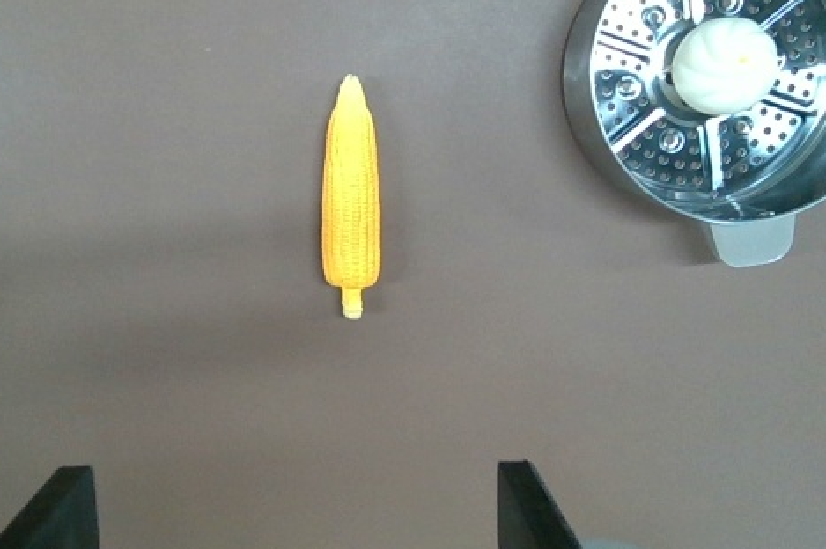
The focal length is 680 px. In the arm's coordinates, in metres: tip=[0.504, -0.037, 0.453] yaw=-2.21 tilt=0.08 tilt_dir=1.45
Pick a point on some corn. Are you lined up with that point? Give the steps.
Corn: at (349, 197)
Where the gripper would land: (358, 222)
Error right in the image: about -0.008 m
Error up in the image: about 0.020 m
Image right, in the arm's axes = (cos(yaw), sin(yaw)) = (cos(-2.21), sin(-2.21)) = (-0.597, -0.803)
Image up, in the arm's axes = (-sin(yaw), cos(yaw)) = (0.803, -0.597)
Move = error right * image right + error up * image up = -0.008 * (-0.597, -0.803) + 0.020 * (0.803, -0.597) = (0.021, -0.006) m
New position = tip + move = (0.504, -0.037) + (0.021, -0.006) = (0.525, -0.043) m
Length of the move = sqrt(0.021^2 + (-0.006)^2) = 0.022 m
Lined up (within 0.02 m)? 0.022 >= 0.02, so no
